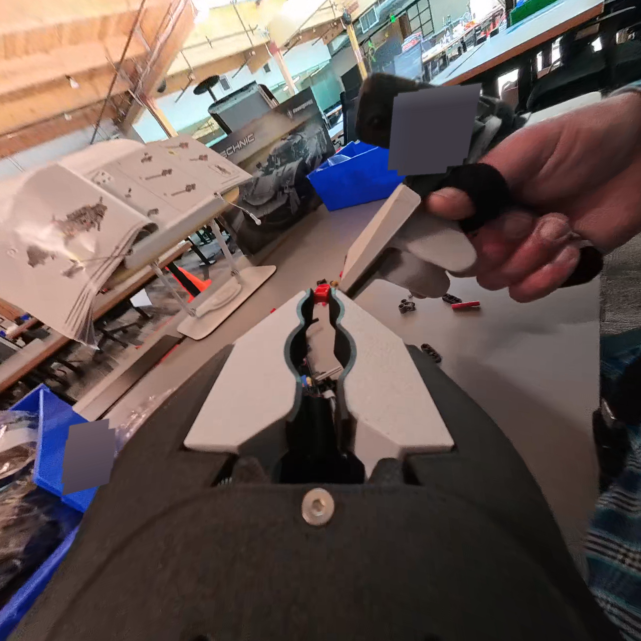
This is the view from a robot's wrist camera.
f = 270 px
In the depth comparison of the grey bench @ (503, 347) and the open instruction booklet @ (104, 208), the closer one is the grey bench.
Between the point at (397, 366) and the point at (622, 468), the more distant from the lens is the point at (622, 468).
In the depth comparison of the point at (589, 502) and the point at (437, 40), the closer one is the point at (589, 502).
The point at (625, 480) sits 125 mm from the camera.
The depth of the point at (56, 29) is 3707 mm.
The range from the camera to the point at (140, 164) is 521 mm.
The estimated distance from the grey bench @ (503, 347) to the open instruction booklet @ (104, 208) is 562 mm.
